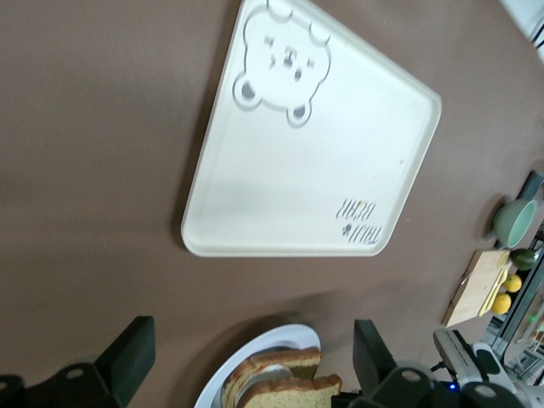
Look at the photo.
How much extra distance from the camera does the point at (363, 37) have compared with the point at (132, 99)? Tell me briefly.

About 11.6 cm further away.

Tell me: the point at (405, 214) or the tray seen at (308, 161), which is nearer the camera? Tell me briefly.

The tray seen at (308, 161) is nearer.

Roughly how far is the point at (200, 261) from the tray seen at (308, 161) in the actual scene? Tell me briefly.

The distance is about 17.2 cm.

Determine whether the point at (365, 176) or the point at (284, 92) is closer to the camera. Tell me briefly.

It looks like the point at (284, 92) is nearer.

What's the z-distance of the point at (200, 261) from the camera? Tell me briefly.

Its depth is about 37.0 cm.

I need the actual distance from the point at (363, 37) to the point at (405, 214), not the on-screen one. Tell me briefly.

Around 32.4 cm, point to point.

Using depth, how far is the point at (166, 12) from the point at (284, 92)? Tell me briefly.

13.3 cm

